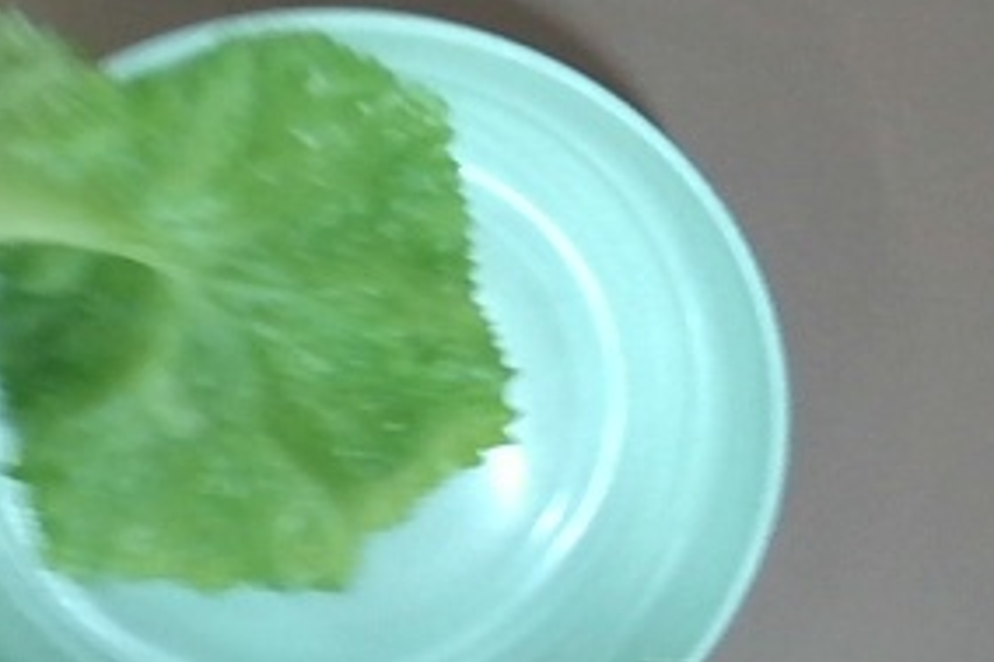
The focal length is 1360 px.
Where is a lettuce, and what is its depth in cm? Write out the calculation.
Pixel: (243, 345)
Endpoints: (10, 411), (343, 47)
Size in the image = √((343 − 10)² + (411 − 47)²) = 493 px
Physical size ≈ 10.4 cm
Distance from the camera = focal length × physical size / size in the image = 1360 × 10.4 / 493 = 28.7 cm
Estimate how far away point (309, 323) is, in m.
0.285
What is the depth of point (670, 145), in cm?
30.2
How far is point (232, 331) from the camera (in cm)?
28.2
